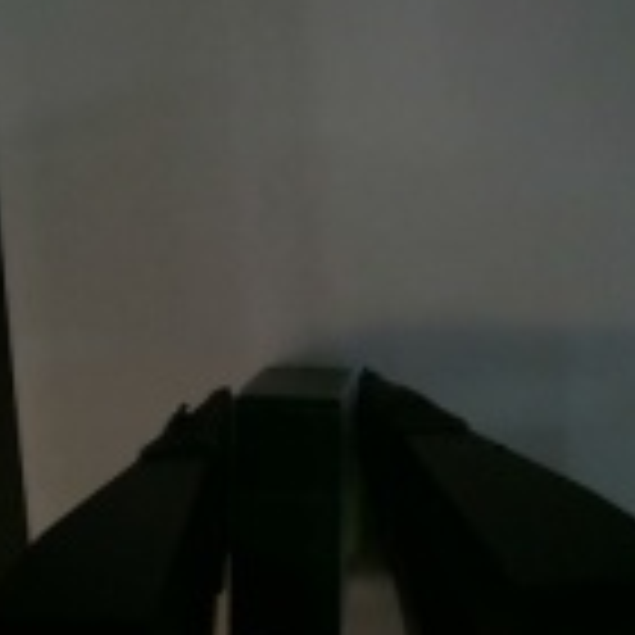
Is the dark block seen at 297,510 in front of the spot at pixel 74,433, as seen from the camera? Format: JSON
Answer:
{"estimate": true}
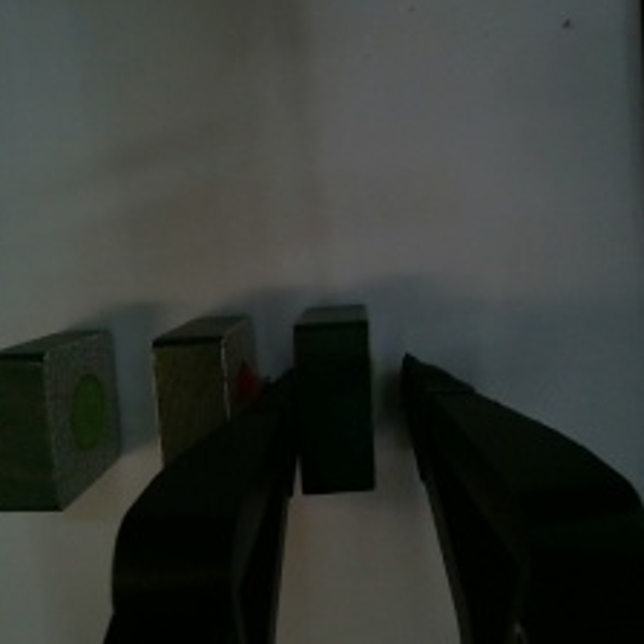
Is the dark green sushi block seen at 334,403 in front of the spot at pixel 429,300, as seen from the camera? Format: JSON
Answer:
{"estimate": true}
